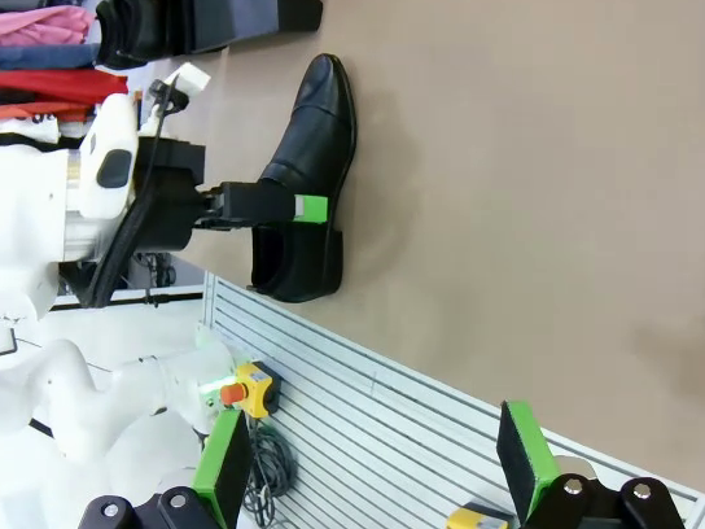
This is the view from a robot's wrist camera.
Question: Compare the depth of the stand at (244, 0) and pixel (3, 91). Which is farther?
Answer: pixel (3, 91)

Question: Looking at this photo, what's the depth of pixel (49, 9) in mm? Just the number.
Answer: 1467

Question: Estimate the camera's range to pixel (430, 108). Give it in mm. Just the number.
Answer: 430

Question: Pixel (253, 336) and the stand at (244, 0): distance in mm? Just the number.
Answer: 614

